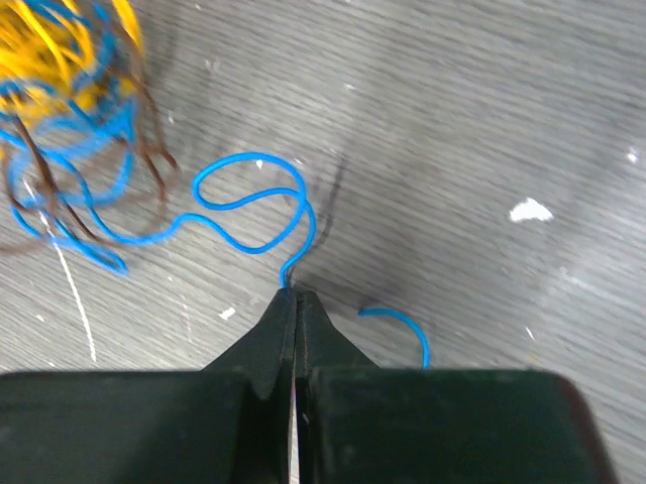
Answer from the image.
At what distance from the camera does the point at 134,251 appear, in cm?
The point at 134,251 sits about 16.4 cm away.

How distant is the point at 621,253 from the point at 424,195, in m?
About 0.055 m.

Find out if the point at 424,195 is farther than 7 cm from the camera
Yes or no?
yes

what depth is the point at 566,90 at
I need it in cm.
I'd estimate 11.6 cm.

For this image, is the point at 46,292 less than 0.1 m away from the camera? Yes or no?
no

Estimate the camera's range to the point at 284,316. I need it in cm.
Estimated at 11.6 cm.

